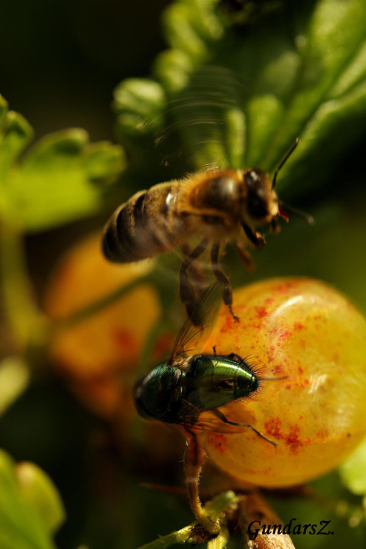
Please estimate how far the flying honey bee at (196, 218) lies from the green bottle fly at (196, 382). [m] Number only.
0.014
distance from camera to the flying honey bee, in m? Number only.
0.074
